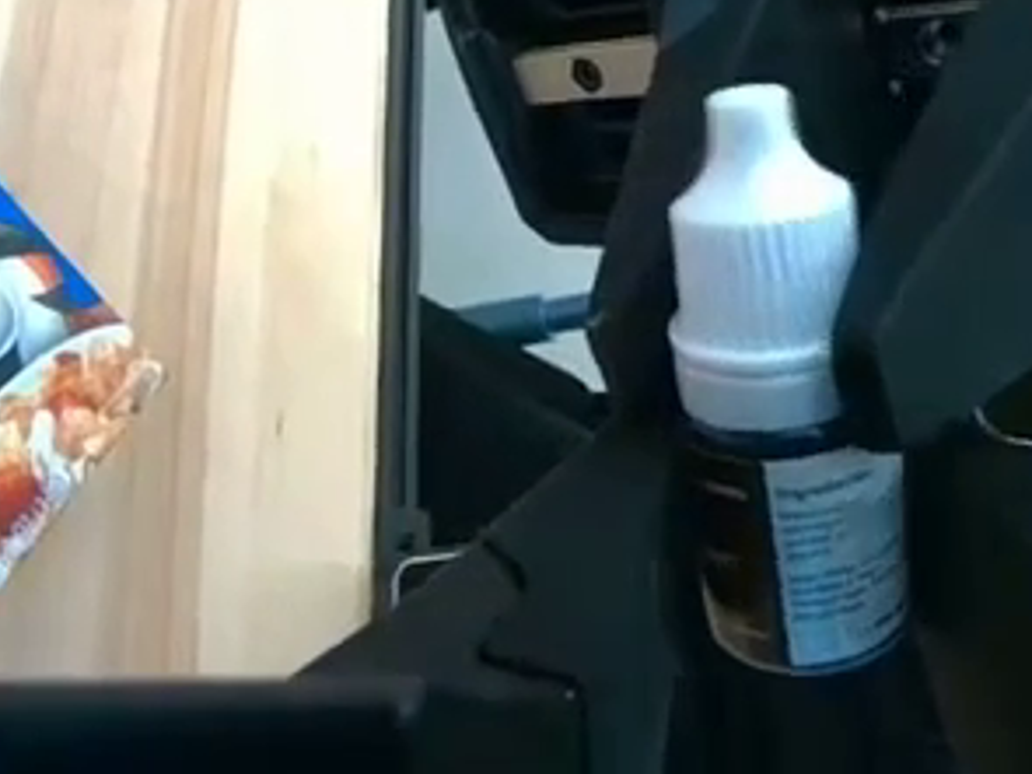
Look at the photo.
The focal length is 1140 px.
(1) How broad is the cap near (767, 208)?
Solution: 14 mm
